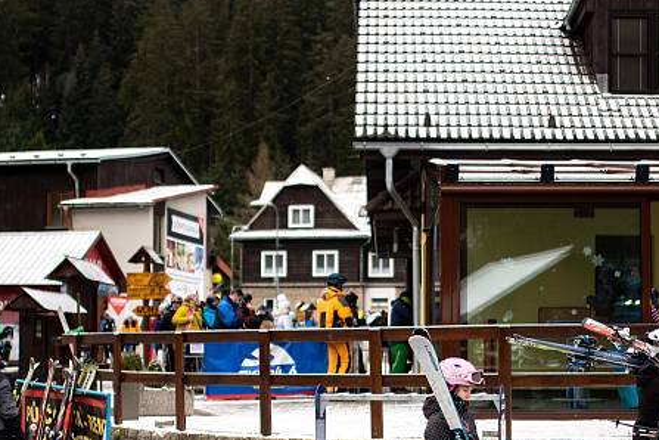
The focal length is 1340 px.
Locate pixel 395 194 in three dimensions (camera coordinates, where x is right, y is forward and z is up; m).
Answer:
(0.94, 18.96, 0.37)

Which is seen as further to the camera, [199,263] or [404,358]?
[199,263]

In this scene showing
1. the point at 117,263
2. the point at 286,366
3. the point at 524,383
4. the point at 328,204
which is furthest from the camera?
the point at 328,204

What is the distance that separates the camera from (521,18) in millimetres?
21489

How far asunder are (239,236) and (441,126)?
48219 millimetres

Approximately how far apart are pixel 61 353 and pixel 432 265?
16.1ft

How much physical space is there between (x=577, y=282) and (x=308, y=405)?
12.6ft

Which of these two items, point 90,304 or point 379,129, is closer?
point 379,129

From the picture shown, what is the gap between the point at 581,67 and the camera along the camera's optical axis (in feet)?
65.8

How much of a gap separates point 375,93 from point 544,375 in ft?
28.6

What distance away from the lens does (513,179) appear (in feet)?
45.9

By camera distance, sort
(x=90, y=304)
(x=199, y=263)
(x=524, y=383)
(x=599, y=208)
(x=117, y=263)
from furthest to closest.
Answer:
(x=199, y=263) → (x=117, y=263) → (x=90, y=304) → (x=599, y=208) → (x=524, y=383)

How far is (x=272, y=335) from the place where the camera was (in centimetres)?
1188

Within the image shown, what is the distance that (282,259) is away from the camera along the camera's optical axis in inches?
2640

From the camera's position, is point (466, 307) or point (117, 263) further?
point (117, 263)

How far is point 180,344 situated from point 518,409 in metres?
3.32

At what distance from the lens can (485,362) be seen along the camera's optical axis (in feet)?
46.6

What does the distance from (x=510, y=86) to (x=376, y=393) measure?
31.8 ft

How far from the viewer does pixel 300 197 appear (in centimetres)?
6739

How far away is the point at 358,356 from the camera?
18706 millimetres

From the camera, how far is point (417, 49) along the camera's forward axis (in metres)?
20.5

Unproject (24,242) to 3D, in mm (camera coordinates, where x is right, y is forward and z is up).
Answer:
(-10041, 44850, -772)

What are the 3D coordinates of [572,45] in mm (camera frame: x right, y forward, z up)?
(3765, 20648, 2707)
